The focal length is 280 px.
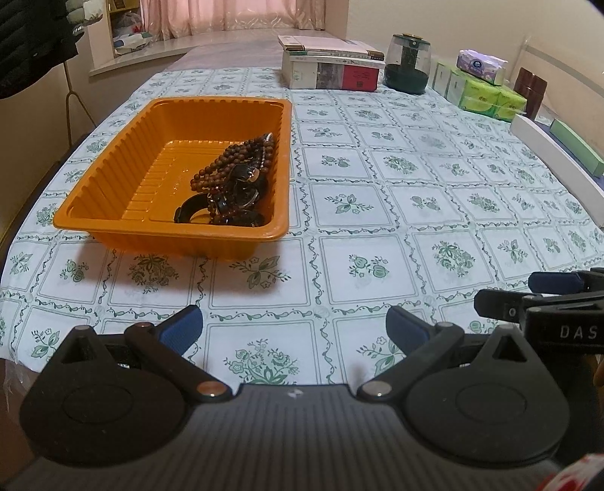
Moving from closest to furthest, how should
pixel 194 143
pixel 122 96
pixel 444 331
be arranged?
pixel 444 331 → pixel 194 143 → pixel 122 96

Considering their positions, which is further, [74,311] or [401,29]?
[401,29]

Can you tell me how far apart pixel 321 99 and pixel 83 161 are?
0.463 metres

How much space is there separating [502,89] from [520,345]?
33.14 inches

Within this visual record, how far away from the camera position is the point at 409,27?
1.111 meters

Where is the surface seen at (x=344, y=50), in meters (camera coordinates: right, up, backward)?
(0.112, 0.428, -0.523)

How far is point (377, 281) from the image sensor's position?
0.789 feet

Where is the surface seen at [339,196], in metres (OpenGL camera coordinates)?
(0.050, 0.049, -0.315)

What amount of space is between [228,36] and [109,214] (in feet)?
5.354

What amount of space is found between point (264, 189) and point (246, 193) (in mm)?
19

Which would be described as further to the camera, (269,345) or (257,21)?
(257,21)

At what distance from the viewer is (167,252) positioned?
0.243 m

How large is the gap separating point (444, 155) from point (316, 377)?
1.317ft

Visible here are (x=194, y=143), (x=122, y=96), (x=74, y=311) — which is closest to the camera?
(x=74, y=311)

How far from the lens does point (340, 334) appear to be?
0.678ft

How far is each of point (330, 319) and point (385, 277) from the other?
0.068 metres

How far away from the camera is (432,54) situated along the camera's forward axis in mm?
1222

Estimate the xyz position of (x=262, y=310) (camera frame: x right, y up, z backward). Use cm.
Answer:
(-2.5, -5.6, -21.8)

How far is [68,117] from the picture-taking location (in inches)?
42.27

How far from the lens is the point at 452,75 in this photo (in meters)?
0.581

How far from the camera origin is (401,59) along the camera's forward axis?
587 millimetres

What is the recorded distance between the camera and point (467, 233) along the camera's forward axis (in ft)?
0.928
